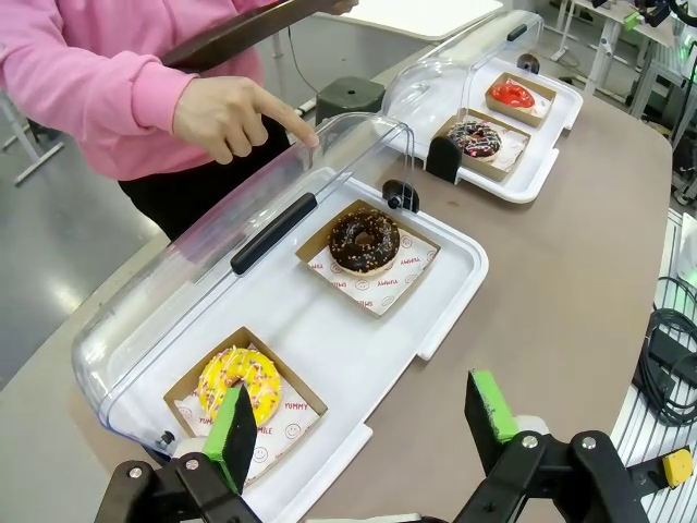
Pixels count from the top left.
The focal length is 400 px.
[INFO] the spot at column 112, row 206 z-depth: 190.4 cm
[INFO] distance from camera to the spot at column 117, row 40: 39.4 cm
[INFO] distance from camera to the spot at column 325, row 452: 38.9 cm
